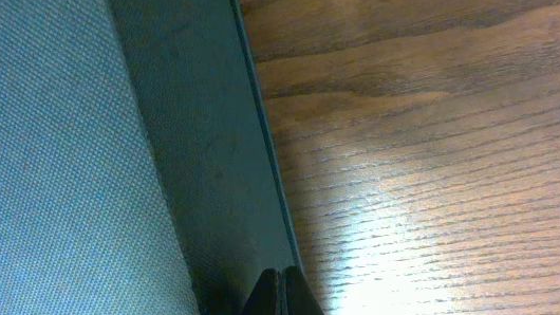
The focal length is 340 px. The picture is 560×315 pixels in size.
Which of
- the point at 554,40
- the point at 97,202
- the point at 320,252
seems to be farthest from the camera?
the point at 320,252

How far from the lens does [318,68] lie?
0.137 m

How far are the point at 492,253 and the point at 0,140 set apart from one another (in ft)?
0.530

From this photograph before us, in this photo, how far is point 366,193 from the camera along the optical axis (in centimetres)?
14.2

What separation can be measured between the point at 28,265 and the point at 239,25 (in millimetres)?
106

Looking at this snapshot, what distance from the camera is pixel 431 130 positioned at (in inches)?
5.15

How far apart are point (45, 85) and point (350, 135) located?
10.3cm

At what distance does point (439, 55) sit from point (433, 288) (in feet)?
0.306

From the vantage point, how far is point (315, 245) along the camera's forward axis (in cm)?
15.1

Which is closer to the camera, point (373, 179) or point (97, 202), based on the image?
point (97, 202)

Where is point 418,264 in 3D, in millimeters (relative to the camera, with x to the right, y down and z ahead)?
(58, 45, 142)

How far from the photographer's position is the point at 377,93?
0.437 ft

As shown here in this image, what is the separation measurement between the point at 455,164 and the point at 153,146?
0.366 feet

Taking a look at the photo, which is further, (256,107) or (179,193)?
(256,107)

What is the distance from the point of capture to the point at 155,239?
71mm

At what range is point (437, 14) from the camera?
0.404 feet

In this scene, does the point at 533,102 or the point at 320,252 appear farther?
the point at 320,252

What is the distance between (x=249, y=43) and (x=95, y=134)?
0.285ft

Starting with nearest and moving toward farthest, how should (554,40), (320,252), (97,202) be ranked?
(97,202)
(554,40)
(320,252)

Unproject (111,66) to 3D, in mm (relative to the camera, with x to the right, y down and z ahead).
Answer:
(-32, -17, 65)

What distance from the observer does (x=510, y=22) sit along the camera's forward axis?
11.9 cm

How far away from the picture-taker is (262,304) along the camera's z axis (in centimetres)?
6.9

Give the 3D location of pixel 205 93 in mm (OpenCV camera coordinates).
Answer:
(-21, -18, 96)
